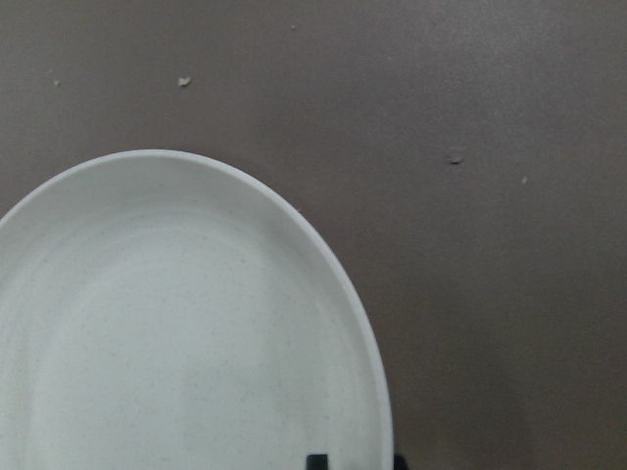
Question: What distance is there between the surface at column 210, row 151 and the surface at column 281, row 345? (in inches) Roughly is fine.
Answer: Just about 4 in.

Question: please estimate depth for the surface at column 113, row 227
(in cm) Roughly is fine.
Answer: 20 cm.

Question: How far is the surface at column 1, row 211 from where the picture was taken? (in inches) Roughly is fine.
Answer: Around 9 in.

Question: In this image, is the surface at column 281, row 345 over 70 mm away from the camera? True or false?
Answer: true

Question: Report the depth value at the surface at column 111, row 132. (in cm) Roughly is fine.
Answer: Approximately 22 cm.

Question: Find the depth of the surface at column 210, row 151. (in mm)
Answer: About 199 mm from the camera.

